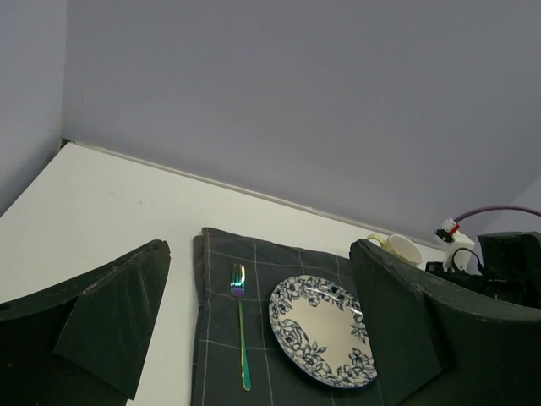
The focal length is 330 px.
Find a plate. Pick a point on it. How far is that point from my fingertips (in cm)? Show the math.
Where the fingertips would meet: pixel (259, 243), depth ~ 14.9 cm
Plate: pixel (316, 317), depth ~ 58.6 cm
Ahead = object depth - fingertip depth = 58.6 - 14.9 = 43.7 cm
Right of the fingertips ~ 8.3 cm
Down from the fingertips ~ 17.8 cm
Straight-line distance = sqrt(ahead**2 + right**2 + down**2) = sqrt(43.7**2 + 8.3**2 + 17.8**2) = 47.9 cm
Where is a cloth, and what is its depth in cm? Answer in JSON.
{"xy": [281, 384], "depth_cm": 46.7}
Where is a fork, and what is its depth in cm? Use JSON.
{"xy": [237, 278], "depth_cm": 58.1}
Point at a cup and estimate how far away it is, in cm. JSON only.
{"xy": [395, 244], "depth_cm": 71.9}
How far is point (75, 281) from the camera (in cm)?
9.5
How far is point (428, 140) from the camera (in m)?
0.81
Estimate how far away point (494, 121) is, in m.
0.80
